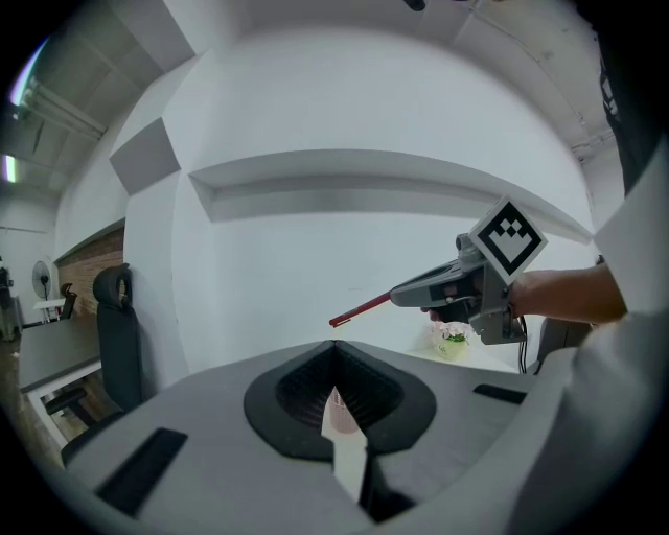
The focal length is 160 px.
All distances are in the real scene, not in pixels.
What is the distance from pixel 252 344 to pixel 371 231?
0.65m

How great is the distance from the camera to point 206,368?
1.429ft

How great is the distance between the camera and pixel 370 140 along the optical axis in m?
0.39

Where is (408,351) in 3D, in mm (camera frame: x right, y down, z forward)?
(307, 358, 569)

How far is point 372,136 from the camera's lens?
15.48 inches

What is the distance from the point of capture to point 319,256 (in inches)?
22.01

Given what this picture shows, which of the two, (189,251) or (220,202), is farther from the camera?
(220,202)

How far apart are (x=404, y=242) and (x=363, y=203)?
0.21 meters

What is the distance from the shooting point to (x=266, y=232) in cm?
55.4

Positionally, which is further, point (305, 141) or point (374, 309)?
point (374, 309)

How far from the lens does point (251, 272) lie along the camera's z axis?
555mm

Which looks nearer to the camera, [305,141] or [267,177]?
[305,141]

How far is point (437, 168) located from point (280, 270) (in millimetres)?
682

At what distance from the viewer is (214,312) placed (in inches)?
21.30

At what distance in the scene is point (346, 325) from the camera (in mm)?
564

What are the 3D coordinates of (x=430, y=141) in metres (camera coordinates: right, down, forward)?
(0.321, -0.414, 0.397)

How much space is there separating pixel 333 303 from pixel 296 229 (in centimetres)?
30.3
